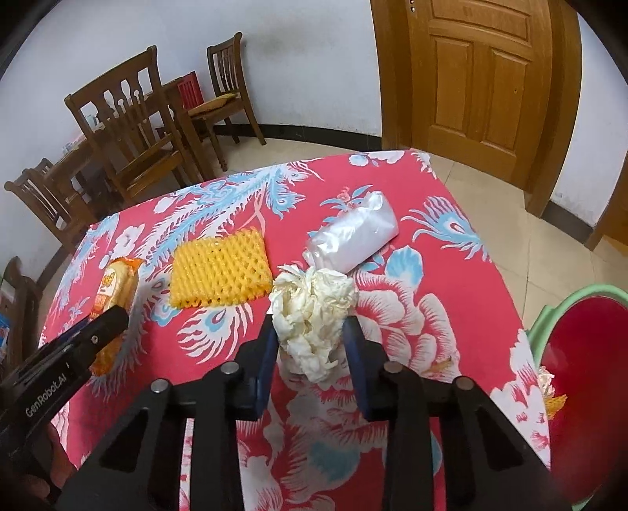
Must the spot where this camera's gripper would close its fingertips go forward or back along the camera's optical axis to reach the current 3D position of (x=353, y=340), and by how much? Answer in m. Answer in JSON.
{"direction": "back", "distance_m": 0.032}

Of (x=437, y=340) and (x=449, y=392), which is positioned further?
(x=437, y=340)

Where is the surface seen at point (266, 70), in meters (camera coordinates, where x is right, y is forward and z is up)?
(-0.310, 1.229, 1.277)

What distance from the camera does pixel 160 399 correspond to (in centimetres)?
5.6

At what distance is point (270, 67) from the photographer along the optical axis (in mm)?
1201

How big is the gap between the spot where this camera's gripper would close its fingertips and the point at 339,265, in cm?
4.4

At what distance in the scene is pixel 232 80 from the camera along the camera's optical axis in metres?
1.303

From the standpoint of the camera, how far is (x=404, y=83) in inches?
37.40

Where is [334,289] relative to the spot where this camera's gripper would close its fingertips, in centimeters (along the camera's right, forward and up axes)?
(1.0, -1.2, 2.2)

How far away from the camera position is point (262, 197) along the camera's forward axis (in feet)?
0.804

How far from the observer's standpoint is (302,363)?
0.354 ft

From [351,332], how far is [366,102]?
1.364 metres

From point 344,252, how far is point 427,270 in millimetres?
64

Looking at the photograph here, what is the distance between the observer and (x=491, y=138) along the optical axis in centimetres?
91.4

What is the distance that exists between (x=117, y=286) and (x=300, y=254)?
14.6cm

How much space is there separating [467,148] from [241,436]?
4.959ft

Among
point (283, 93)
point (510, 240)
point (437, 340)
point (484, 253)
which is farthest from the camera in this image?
point (283, 93)

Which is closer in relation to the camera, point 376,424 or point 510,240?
point 376,424

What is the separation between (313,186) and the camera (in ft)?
0.799

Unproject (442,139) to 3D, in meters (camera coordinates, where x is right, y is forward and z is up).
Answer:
(0.755, 1.131, 0.702)

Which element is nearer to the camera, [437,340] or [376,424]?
[376,424]

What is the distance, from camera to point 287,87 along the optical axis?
4.173 feet

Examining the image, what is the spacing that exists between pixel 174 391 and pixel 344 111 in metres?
1.493

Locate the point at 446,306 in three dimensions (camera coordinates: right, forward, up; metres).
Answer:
(0.088, 0.138, -0.030)

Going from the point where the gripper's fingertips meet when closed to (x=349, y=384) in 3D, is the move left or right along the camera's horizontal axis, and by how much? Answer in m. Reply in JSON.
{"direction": "right", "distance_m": 0.019}

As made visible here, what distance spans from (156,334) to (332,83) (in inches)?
56.98

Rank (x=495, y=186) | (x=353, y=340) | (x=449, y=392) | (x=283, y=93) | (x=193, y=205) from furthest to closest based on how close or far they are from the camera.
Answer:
(x=283, y=93)
(x=495, y=186)
(x=193, y=205)
(x=353, y=340)
(x=449, y=392)
